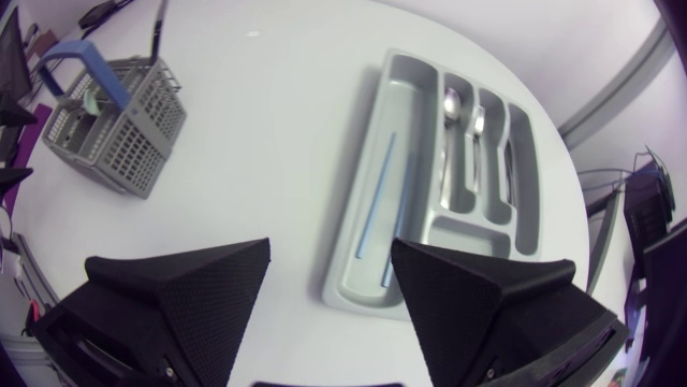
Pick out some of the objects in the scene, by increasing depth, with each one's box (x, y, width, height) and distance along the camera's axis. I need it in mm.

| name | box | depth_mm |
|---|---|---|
| gray cutlery tray | [323, 49, 218, 271] | 326 |
| silver spoon | [440, 87, 22, 122] | 341 |
| silver spoon | [473, 105, 12, 87] | 347 |

